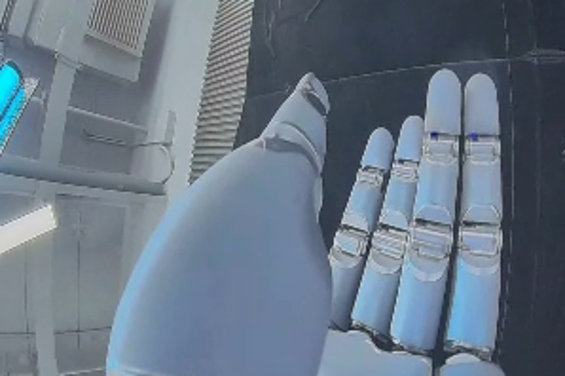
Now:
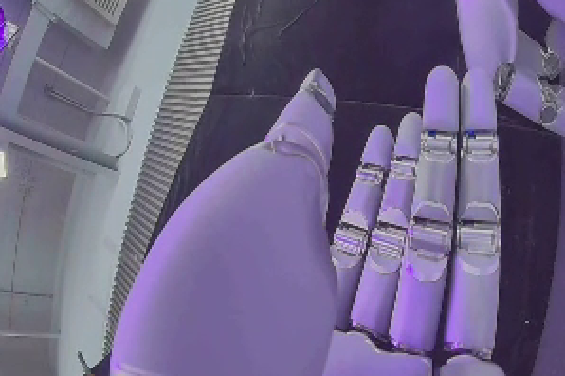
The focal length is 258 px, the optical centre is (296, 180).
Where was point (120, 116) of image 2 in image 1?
[160, 143]
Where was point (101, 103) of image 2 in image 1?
[140, 135]
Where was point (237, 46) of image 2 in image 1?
[265, 43]
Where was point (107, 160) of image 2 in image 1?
[153, 188]
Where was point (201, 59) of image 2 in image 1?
[231, 67]
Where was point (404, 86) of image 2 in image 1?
[449, 41]
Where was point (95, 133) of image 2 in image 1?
[139, 165]
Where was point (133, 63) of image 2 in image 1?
[164, 88]
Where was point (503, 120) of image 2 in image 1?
[560, 56]
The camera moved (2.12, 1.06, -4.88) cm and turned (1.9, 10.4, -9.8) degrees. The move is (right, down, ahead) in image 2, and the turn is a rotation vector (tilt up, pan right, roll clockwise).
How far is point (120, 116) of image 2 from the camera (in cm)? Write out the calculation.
In image 1: (160, 143)
Lens distortion: too large to triangulate
Depth by eye ~ 156.1 cm
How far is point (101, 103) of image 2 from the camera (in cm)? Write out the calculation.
In image 1: (140, 135)
Lens distortion: too large to triangulate
Depth by eye ~ 176.1 cm
